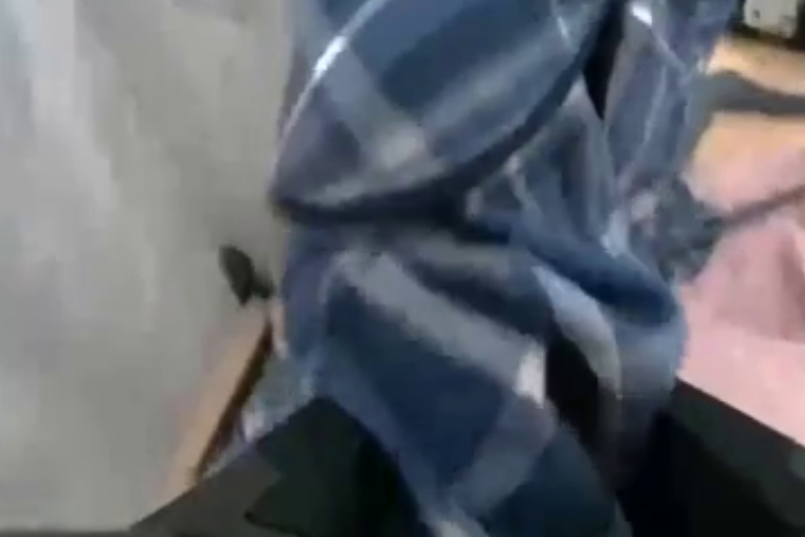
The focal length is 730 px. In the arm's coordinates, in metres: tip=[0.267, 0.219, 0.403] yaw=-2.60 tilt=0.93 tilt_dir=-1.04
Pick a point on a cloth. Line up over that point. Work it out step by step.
Cloth: at (488, 204)
Spot straight below the gripper: (508, 393)
Offset right in the image ≈ -0.005 m
Offset up in the image ≈ 0.007 m
Image right, in the arm's axes = (cos(yaw), sin(yaw)) = (cos(-2.60), sin(-2.60)) = (-0.857, -0.516)
Image up, in the arm's axes = (-sin(yaw), cos(yaw)) = (0.516, -0.857)
Move = offset right * image right + offset up * image up = -0.005 * (-0.857, -0.516) + 0.007 * (0.516, -0.857) = (0.008, -0.003) m
Target = tip + move = (0.267, 0.219) + (0.008, -0.003) = (0.275, 0.216) m
Length of the move = sqrt(0.008^2 + (-0.003)^2) = 0.009 m
Lined up before moving (within 0.02 m)? 0.009 < 0.02, so yes
